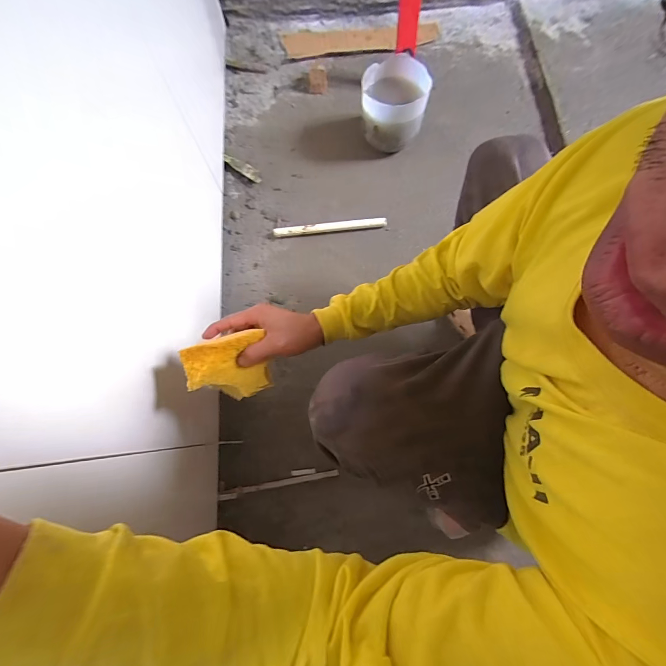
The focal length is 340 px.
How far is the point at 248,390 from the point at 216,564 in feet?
0.787

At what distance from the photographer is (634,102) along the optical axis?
0.922 meters

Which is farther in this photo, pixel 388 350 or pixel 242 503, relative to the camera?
pixel 388 350

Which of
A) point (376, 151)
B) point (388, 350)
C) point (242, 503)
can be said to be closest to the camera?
point (242, 503)

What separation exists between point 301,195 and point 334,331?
55.3 centimetres

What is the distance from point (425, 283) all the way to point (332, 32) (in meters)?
0.975

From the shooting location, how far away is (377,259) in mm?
834

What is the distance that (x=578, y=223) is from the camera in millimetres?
251

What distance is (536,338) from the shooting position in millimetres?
259

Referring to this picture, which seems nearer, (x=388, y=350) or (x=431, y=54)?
(x=388, y=350)

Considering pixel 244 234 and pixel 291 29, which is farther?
pixel 291 29

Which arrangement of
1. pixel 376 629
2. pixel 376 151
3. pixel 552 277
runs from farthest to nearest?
1. pixel 376 151
2. pixel 552 277
3. pixel 376 629

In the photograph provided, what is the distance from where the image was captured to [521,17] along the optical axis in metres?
1.012

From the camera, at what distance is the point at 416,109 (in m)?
0.783

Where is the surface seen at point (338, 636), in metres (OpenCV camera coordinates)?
(0.003, 0.185, 0.207)

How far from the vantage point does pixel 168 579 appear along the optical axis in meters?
0.185

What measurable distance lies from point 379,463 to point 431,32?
1.259 meters

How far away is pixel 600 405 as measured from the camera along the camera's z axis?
18.9 cm

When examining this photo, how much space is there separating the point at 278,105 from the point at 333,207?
1.143ft

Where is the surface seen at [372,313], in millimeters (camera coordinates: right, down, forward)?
(54, -26, 462)

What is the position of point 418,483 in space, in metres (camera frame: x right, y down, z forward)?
(0.096, 0.169, 0.381)

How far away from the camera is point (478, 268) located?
0.398 m

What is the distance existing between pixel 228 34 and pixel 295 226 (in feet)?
2.034
